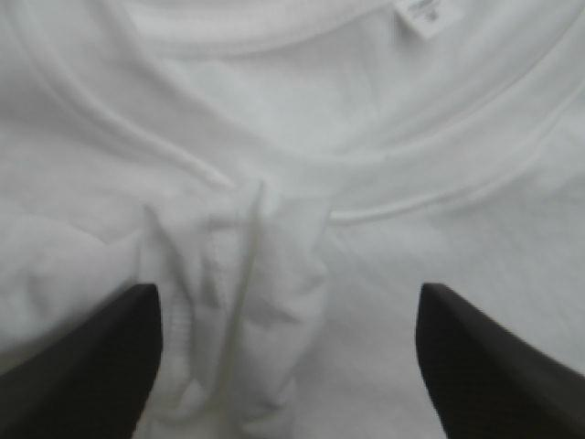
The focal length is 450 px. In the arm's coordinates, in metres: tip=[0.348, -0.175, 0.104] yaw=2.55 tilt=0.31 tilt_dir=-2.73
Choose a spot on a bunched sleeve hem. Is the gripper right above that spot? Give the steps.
Bunched sleeve hem: at (246, 248)
Where the gripper would land: (294, 315)
Error right in the picture: about -0.011 m
Error up in the picture: about 0.019 m
Picture right, in the arm's axes = (cos(yaw), sin(yaw)) = (cos(2.55), sin(2.55)) = (-0.830, 0.558)
Picture up, in the arm's axes = (-sin(yaw), cos(yaw)) = (-0.558, -0.830)
Move = error right * picture right + error up * picture up = -0.011 * (-0.830, 0.558) + 0.019 * (-0.558, -0.830) = (-0.001, -0.022) m
Target = tip + move = (0.348, -0.175) + (-0.001, -0.022) = (0.347, -0.197) m
Distance to move = sqrt((-0.001)^2 + (-0.022)^2) = 0.022 m
Lined up (within 0.02 m)? 0.022 >= 0.02, so no
